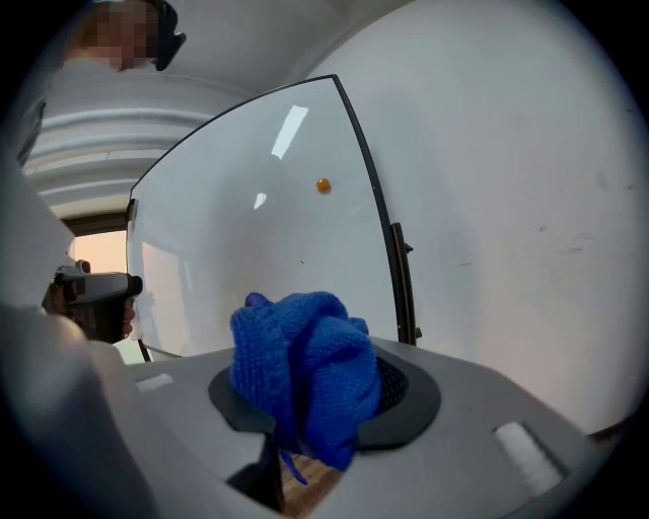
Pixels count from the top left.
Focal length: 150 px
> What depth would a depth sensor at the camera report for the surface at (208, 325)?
around 404mm
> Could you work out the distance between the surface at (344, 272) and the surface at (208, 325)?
around 465mm
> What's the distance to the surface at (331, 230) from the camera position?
around 353mm
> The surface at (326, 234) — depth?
around 354mm
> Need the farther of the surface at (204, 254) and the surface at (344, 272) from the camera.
the surface at (204, 254)
